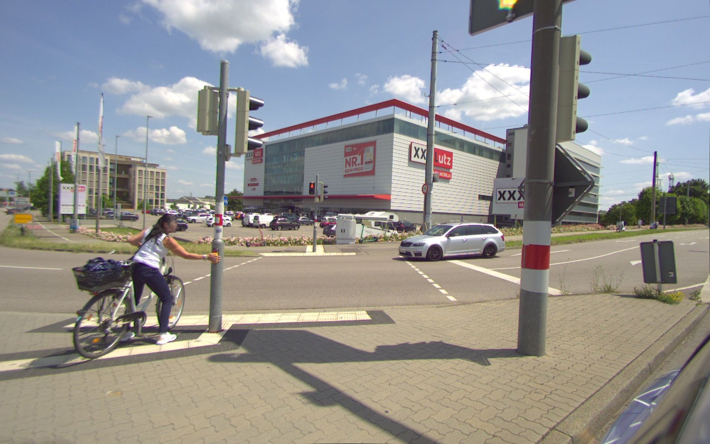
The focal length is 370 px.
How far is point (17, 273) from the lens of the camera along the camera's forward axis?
989 centimetres

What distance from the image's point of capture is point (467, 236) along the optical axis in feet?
47.7

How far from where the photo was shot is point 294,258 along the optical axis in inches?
587

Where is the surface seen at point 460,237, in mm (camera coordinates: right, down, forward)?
(4319, 735, 14366)

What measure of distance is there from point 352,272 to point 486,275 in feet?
12.2

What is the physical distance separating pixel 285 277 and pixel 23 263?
31.5 ft

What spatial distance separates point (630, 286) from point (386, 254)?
30.4ft

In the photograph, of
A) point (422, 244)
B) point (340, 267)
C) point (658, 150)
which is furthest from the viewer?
point (658, 150)

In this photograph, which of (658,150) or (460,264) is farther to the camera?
(658,150)

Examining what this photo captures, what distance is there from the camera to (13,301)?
659 cm

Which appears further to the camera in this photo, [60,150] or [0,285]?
[60,150]

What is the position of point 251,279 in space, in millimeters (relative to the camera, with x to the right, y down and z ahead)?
(-2495, 1508, 9287)

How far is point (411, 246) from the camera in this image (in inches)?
558

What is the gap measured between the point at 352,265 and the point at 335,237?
10.1 metres

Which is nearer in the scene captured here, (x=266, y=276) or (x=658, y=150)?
(x=266, y=276)

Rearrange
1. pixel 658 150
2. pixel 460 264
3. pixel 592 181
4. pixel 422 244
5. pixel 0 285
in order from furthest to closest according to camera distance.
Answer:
pixel 658 150, pixel 422 244, pixel 460 264, pixel 0 285, pixel 592 181

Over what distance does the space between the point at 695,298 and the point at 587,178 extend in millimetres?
4935

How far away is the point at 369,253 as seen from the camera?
55.2 feet

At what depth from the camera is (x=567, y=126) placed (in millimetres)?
4053

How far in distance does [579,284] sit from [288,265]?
8.31 meters

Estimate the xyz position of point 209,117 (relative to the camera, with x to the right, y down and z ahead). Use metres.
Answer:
(-1.88, -1.29, 4.90)

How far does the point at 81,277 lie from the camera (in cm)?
372

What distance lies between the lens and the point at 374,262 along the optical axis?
1314 centimetres
